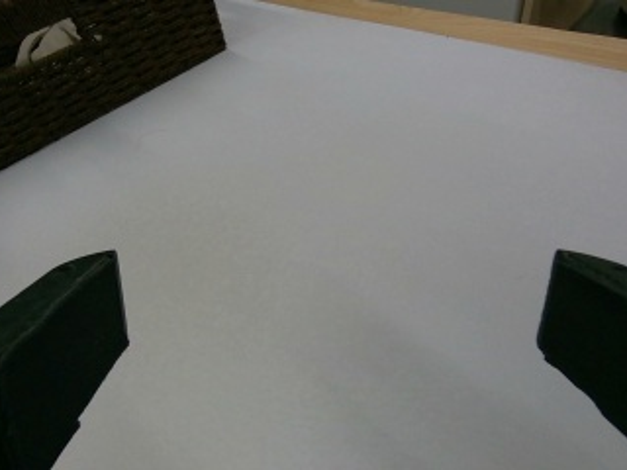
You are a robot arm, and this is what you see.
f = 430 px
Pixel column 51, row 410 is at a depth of 2.6 inches.
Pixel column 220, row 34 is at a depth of 18.5 inches.
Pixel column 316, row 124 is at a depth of 13.7 inches.
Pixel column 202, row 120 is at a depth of 15.0 inches.
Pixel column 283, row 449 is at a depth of 7.1 inches.
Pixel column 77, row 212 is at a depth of 12.4 inches.
